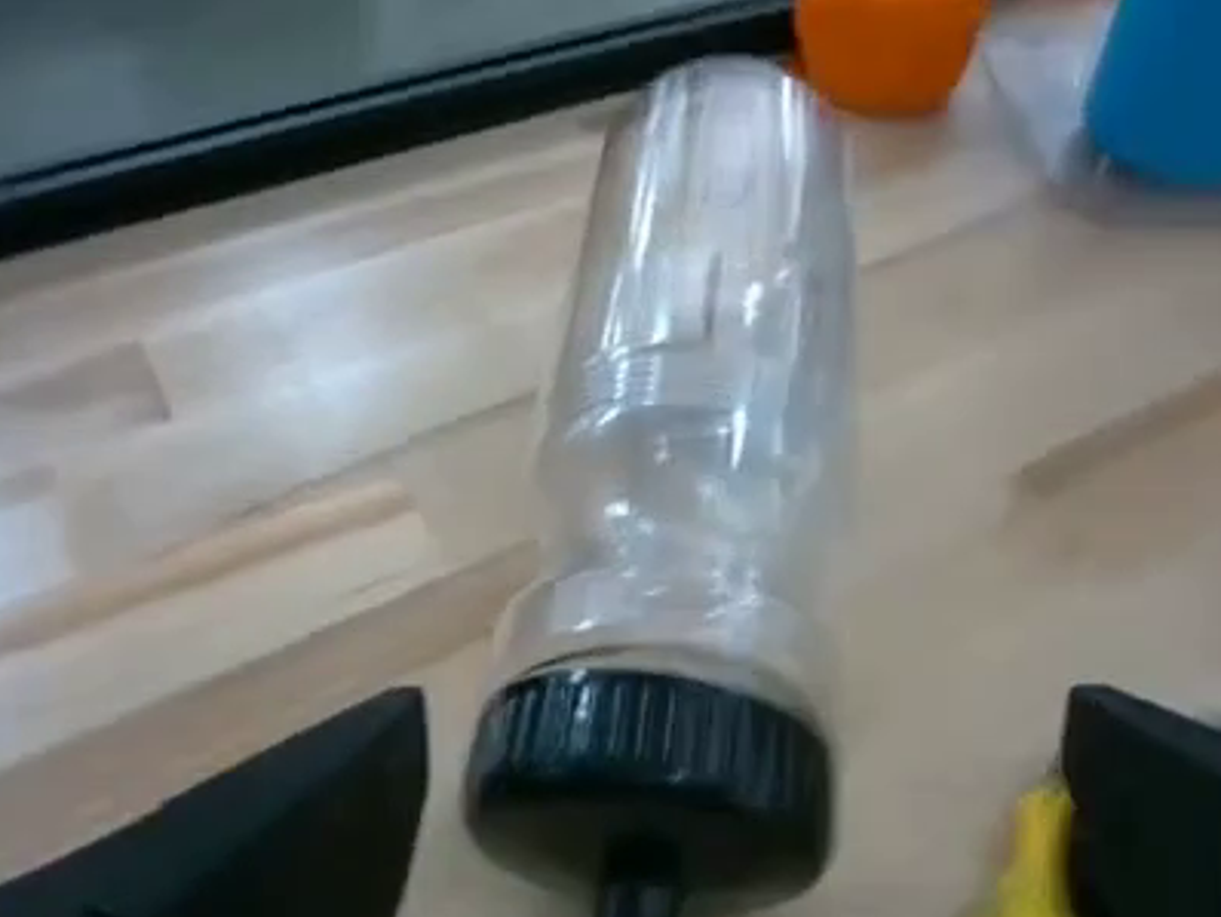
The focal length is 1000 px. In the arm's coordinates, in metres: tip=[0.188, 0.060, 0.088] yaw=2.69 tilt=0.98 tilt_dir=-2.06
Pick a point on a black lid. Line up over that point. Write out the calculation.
Black lid: pixel (648, 780)
Where the gripper would land: (720, 853)
Error right in the picture ~ -0.011 m
Error up in the picture ~ 0.007 m
Picture right, in the arm's axes = (cos(yaw), sin(yaw)) = (cos(2.69), sin(2.69)) = (-0.900, 0.436)
Picture up, in the arm's axes = (-sin(yaw), cos(yaw)) = (-0.436, -0.900)
Move = error right * picture right + error up * picture up = -0.011 * (-0.900, 0.436) + 0.007 * (-0.436, -0.900) = (0.007, -0.011) m
Target = tip + move = (0.188, 0.060) + (0.007, -0.011) = (0.195, 0.049) m
Length of the move = sqrt(0.007**2 + (-0.011)**2) = 0.013 m
Lined up already (within 0.02 m)? 0.013 < 0.02, so yes
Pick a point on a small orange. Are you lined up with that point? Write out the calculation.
Small orange: pixel (854, 44)
Where the gripper would land: (720, 853)
Error right in the picture ~ 0.066 m
Error up in the picture ~ 0.325 m
Picture right, in the arm's axes = (cos(yaw), sin(yaw)) = (cos(2.69), sin(2.69)) = (-0.900, 0.436)
Picture up, in the arm's axes = (-sin(yaw), cos(yaw)) = (-0.436, -0.900)
Move = error right * picture right + error up * picture up = 0.066 * (-0.900, 0.436) + 0.325 * (-0.436, -0.900) = (-0.201, -0.264) m
Target = tip + move = (0.188, 0.060) + (-0.201, -0.264) = (-0.013, -0.204) m
Length of the move = sqrt((-0.201)**2 + (-0.264)**2) = 0.332 m
Lined up (within 0.02 m)? 0.332 >= 0.02, so no
